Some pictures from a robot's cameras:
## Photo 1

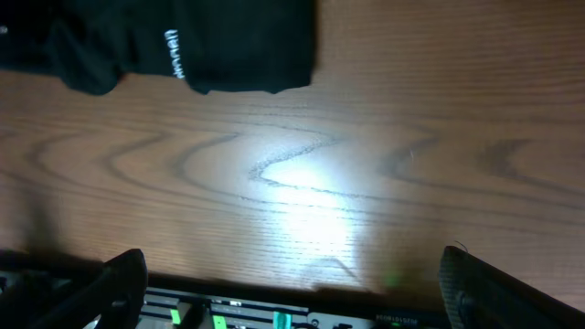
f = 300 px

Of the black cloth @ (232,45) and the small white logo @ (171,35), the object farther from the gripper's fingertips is the small white logo.
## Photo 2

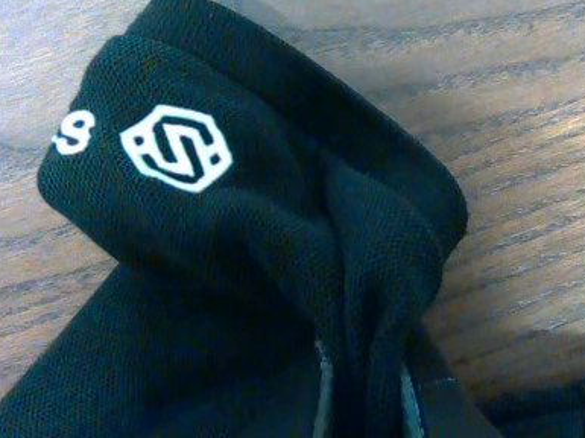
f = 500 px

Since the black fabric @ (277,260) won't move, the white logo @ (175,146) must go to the right in the image to meet it.
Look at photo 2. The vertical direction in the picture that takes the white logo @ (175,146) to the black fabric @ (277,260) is down.
